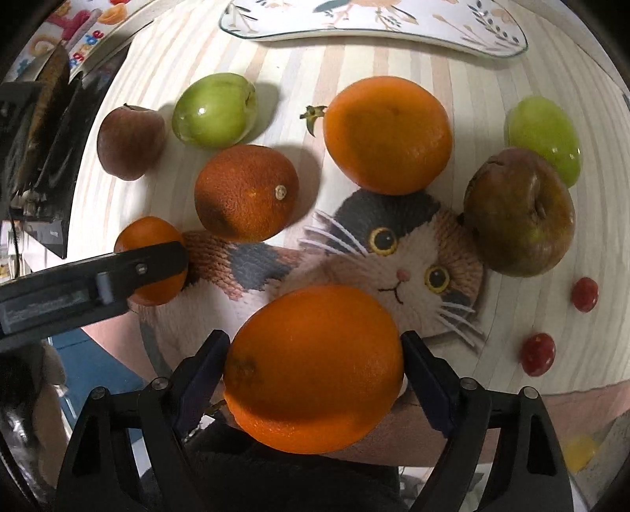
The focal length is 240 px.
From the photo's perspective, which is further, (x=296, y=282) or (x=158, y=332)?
(x=158, y=332)

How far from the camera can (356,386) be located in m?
0.079

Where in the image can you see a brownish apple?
[520, 212]

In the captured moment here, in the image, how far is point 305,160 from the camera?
14.1cm

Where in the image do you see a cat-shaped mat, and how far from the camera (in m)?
(397, 252), 0.132 m

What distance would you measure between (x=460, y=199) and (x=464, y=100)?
0.252 feet

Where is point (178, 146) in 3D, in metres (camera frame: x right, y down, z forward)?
(-0.112, -0.102, 0.163)

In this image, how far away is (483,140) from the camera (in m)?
0.114

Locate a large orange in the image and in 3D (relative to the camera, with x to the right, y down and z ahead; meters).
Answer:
[312, 368], at (0.000, 0.035, 0.079)

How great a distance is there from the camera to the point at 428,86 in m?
0.118

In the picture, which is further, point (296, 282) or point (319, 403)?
point (296, 282)

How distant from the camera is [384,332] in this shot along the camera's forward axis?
0.301 ft

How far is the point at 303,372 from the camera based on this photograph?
7.9 cm

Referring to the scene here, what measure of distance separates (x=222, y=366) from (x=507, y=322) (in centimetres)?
16.8

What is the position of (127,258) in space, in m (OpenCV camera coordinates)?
(-0.087, -0.004, 0.090)

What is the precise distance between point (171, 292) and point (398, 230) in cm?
14.9

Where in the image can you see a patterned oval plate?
[373, 19]

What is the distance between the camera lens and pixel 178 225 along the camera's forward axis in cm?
16.5

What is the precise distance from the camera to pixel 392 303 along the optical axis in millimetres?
134

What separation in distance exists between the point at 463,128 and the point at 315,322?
150 mm

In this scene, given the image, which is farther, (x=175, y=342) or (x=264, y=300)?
(x=175, y=342)
